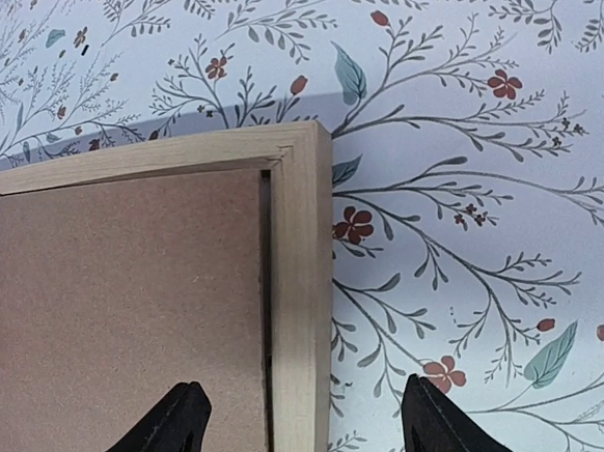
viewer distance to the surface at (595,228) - 11.4 cm
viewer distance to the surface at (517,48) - 12.3 cm
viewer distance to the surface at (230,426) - 13.9 cm
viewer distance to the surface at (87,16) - 20.4 cm
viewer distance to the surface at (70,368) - 17.1 cm
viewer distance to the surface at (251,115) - 16.0 cm
